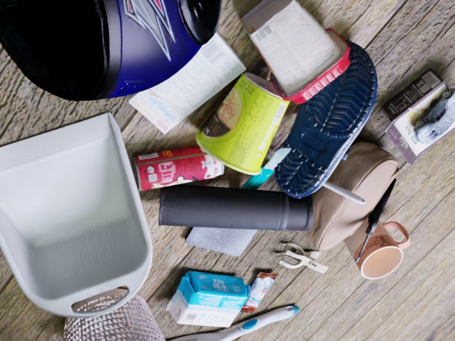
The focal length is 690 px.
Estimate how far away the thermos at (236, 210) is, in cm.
110.5
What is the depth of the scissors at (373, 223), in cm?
118.1
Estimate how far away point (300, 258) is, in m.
1.279
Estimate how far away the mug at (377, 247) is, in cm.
128.3
